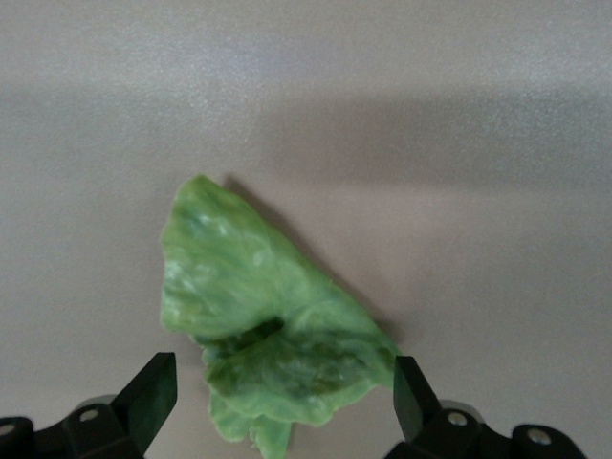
What depth does the camera see the crinkly green lettuce at (268, 325) at? [m] Answer: 0.147
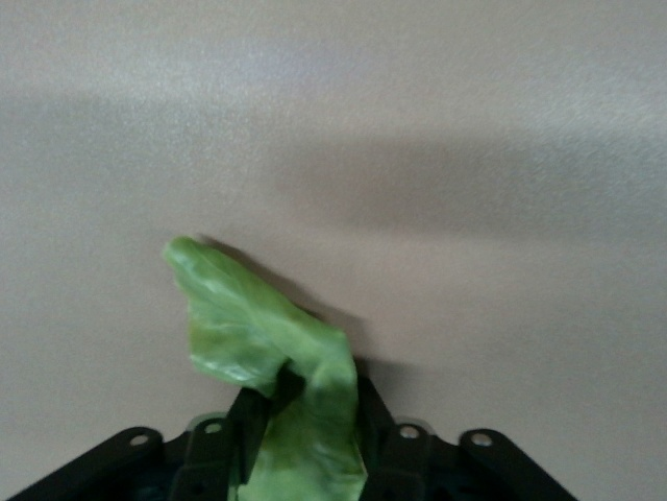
What depth does the camera see the crinkly green lettuce at (255, 329) at? [m] Answer: 0.134
